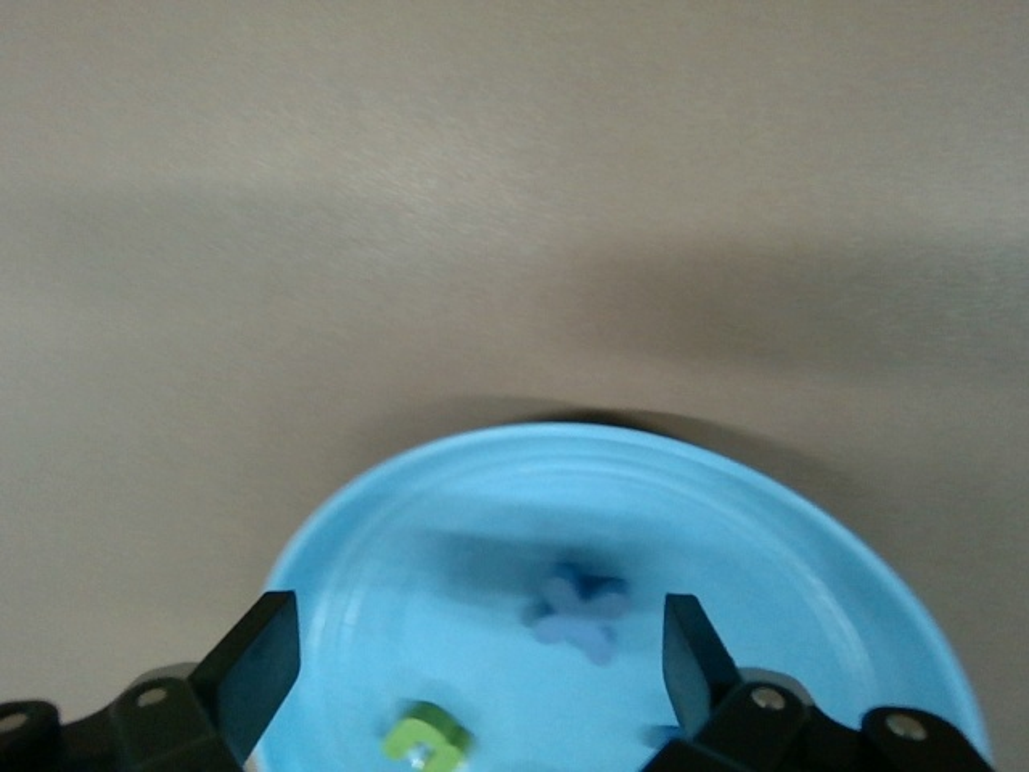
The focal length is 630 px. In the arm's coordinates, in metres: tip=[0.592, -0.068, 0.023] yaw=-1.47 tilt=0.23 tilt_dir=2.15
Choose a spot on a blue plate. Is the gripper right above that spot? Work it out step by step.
Blue plate: at (415, 571)
Going straight down, the gripper lands at: (502, 581)
Error right in the picture ≈ -0.027 m
Error up in the picture ≈ 0.002 m
Picture right, in the arm's axes = (cos(yaw), sin(yaw)) = (cos(-1.47), sin(-1.47)) = (0.101, -0.995)
Picture up, in the arm's axes = (-sin(yaw), cos(yaw)) = (0.995, 0.101)
Move = error right × picture right + error up × picture up = -0.027 × (0.101, -0.995) + 0.002 × (0.995, 0.101) = (-0.001, 0.027) m
Goal = tip + move = (0.592, -0.068) + (-0.001, 0.027) = (0.591, -0.041) m
Distance to move = √((-0.001)² + 0.027²) = 0.027 m
Lined up (within 0.02 m)? 0.027 ≥ 0.02, so no
